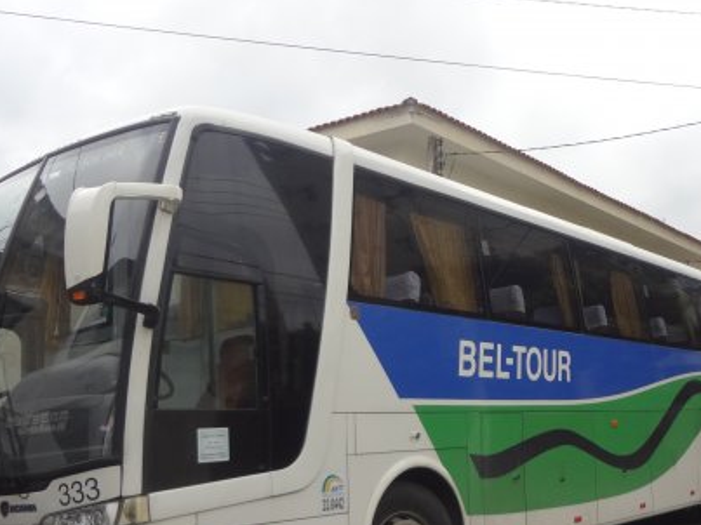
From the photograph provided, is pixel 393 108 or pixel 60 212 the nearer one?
pixel 60 212

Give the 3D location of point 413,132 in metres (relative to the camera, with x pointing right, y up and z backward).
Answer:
(1.06, 2.19, -15.62)

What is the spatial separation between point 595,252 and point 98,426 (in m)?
6.21

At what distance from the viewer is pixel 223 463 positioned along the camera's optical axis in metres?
5.25

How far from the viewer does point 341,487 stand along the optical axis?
5984 mm

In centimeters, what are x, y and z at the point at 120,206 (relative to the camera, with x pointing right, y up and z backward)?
(-130, 32, -527)

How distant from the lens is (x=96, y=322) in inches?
198

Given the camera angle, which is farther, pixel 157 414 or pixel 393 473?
pixel 393 473

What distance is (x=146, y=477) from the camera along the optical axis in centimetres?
485

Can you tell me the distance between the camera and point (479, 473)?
7.27 metres

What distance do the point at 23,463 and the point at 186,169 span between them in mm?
1848

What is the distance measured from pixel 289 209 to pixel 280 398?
124 centimetres

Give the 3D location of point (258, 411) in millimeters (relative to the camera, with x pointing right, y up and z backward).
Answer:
(-550, -889, -5529)

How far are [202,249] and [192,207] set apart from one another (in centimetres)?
25

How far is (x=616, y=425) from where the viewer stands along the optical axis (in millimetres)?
9314

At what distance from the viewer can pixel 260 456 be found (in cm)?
548

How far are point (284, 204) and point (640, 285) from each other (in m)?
5.77

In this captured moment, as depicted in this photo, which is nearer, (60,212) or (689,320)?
(60,212)

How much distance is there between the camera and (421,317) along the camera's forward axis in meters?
6.95

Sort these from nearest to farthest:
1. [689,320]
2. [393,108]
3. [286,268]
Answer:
[286,268]
[689,320]
[393,108]

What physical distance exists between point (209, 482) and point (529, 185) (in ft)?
46.7

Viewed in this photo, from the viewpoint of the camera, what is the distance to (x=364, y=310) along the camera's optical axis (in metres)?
6.43

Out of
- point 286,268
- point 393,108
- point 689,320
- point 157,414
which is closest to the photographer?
point 157,414
